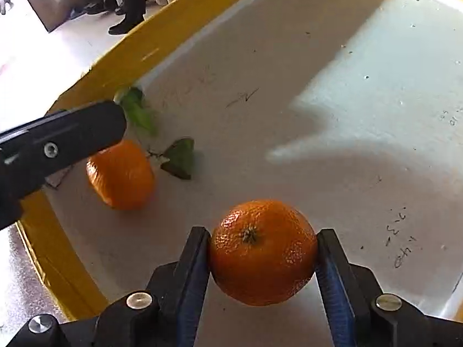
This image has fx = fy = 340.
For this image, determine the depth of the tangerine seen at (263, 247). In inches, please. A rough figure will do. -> That's 4 in.
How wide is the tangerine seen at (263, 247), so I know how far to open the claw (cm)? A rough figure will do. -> About 4 cm across.
